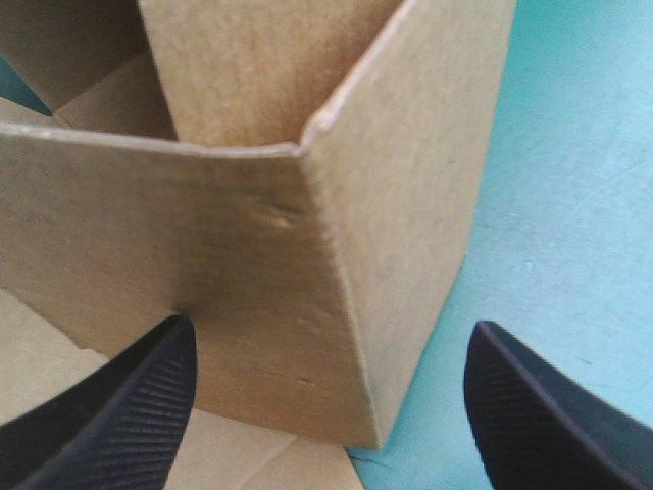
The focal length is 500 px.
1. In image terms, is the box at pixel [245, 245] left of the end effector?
yes
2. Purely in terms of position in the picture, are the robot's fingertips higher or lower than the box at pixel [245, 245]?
lower
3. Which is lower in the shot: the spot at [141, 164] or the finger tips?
the finger tips
